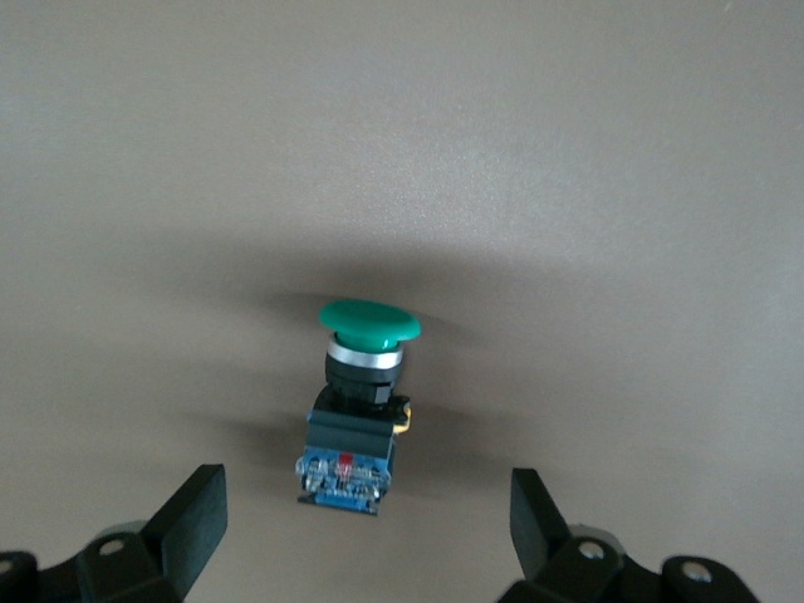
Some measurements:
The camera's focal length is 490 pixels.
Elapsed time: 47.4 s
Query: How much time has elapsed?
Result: The elapsed time is 47.4 seconds.
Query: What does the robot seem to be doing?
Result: It seems to be reaching with an open gripper to pick something up from the surface.
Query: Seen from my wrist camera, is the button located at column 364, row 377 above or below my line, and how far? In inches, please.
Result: It's 1.2 inches up.
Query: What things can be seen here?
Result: A green push button with a blue and black base on a plain grey surface, and two black gripper fingers.
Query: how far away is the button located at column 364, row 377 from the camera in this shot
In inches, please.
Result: It's 7.1 inches away.
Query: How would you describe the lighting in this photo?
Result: Dim, with soft shadows
